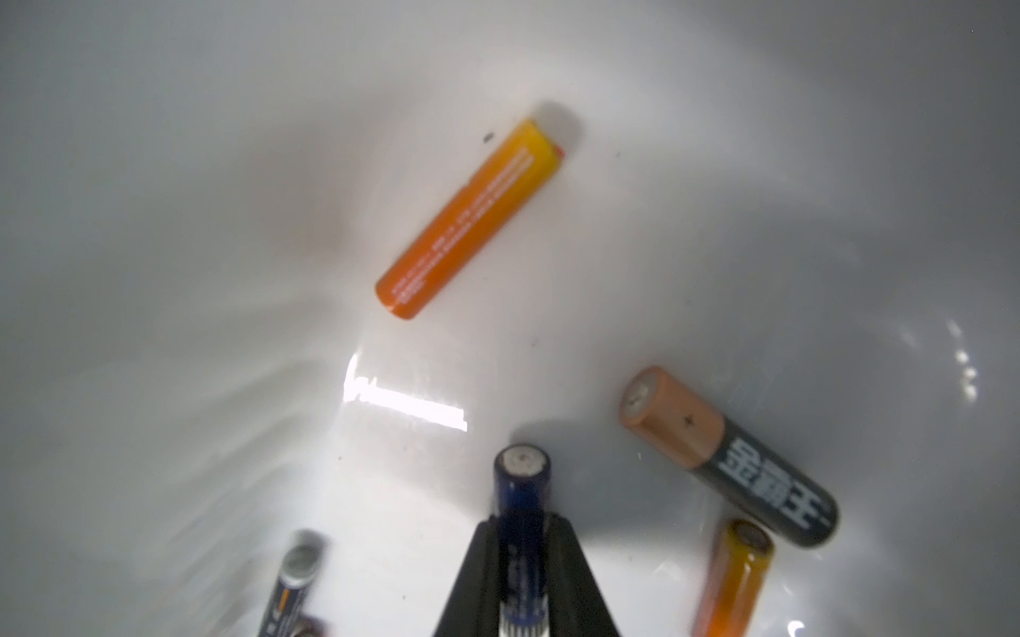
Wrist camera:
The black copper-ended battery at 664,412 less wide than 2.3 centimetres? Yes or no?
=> yes
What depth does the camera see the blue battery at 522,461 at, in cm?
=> 8.5 centimetres
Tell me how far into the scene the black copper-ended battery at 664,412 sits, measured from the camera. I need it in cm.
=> 7.2 centimetres
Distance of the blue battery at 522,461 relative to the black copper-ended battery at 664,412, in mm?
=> 34 millimetres
